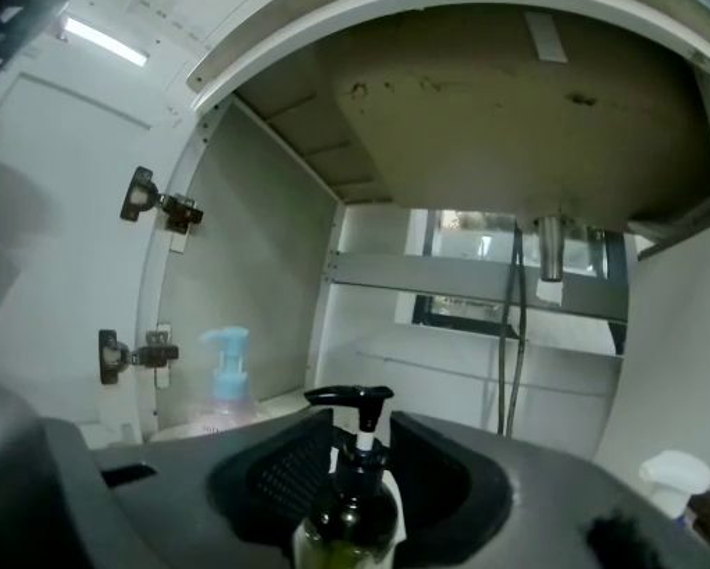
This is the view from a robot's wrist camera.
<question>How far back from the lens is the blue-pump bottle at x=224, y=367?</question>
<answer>about 13.3 centimeters</answer>
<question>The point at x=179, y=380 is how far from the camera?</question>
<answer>about 23.7 centimeters</answer>
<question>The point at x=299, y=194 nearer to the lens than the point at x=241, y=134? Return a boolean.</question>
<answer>false</answer>
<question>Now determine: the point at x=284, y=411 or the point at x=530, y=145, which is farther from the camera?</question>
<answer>the point at x=284, y=411</answer>
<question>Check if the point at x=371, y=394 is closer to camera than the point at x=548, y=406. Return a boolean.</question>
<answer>true</answer>
